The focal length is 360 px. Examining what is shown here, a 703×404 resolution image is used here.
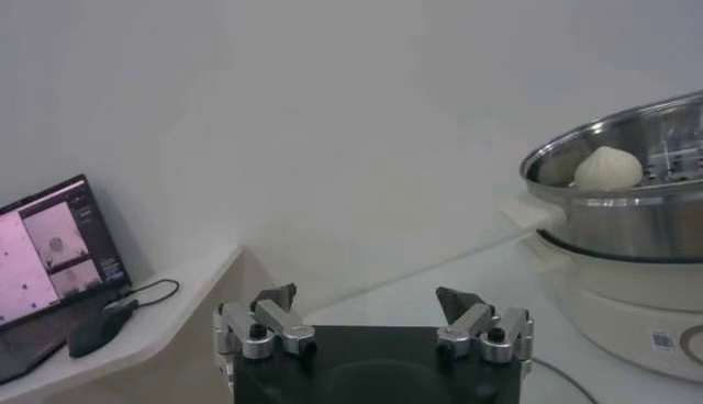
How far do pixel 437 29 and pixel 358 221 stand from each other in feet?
1.274

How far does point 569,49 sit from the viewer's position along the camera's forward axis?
644mm

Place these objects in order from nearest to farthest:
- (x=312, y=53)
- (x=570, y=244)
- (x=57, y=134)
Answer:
1. (x=570, y=244)
2. (x=312, y=53)
3. (x=57, y=134)

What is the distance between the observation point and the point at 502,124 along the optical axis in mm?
682

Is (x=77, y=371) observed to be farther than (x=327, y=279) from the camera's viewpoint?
No

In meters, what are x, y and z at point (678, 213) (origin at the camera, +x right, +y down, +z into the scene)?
(0.268, 0.008, 0.295)

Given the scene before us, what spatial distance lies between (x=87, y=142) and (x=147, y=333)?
1.500 ft

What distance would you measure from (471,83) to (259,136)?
1.357 ft

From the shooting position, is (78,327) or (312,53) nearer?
(78,327)

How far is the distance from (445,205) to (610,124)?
31.0 cm

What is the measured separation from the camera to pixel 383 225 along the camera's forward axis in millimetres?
743

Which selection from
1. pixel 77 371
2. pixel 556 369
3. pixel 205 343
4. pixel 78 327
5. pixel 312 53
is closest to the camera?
pixel 556 369

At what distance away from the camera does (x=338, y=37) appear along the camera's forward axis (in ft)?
2.143

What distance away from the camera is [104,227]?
28.80 inches

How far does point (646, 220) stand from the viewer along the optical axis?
311 millimetres

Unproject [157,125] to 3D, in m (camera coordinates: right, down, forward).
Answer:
(-0.385, -0.153, 0.707)

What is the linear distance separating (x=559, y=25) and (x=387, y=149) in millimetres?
373

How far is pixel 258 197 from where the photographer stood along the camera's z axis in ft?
2.422

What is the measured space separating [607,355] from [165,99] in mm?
810

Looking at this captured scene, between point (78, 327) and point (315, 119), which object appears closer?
point (78, 327)

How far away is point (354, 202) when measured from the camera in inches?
28.87

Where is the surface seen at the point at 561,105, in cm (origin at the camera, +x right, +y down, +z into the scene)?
(39.0, -18.2, 66.9)

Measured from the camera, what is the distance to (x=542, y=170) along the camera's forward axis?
1.613 ft
